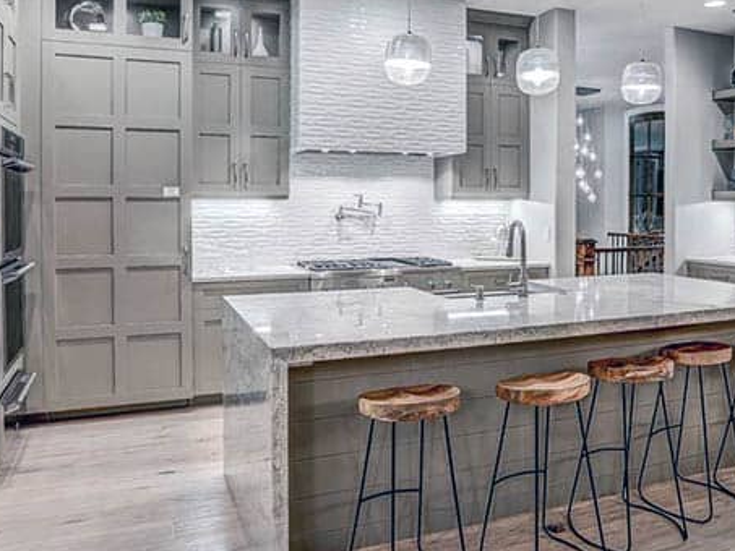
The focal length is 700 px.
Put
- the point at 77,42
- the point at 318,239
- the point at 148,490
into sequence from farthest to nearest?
the point at 318,239 > the point at 77,42 > the point at 148,490

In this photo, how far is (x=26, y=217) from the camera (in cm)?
428

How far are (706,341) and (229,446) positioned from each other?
235cm

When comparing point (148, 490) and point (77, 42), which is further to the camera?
point (77, 42)

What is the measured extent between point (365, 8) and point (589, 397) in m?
3.23

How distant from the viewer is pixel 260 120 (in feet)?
16.5

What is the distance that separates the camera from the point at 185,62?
4.55 metres

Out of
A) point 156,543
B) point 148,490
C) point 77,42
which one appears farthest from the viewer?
point 77,42

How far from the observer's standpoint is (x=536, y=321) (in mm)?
2682

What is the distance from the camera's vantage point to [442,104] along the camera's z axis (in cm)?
528

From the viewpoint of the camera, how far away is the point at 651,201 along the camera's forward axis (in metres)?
9.81

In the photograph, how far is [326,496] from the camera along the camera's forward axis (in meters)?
2.78

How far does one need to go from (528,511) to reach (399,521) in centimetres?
63

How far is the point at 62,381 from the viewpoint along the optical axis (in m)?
4.45

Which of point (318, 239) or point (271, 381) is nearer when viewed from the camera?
point (271, 381)

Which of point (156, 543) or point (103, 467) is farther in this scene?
point (103, 467)

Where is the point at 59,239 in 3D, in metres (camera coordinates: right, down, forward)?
(-1.92, -0.24, 4.39)

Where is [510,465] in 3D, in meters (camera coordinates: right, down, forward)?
(0.62, 0.82, 3.05)

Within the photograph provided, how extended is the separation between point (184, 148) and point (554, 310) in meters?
2.79

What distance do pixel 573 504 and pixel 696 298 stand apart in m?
1.10

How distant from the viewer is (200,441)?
163 inches

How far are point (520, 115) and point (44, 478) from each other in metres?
4.36

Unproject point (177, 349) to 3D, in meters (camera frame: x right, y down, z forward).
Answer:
(-1.25, 0.48, 4.67)
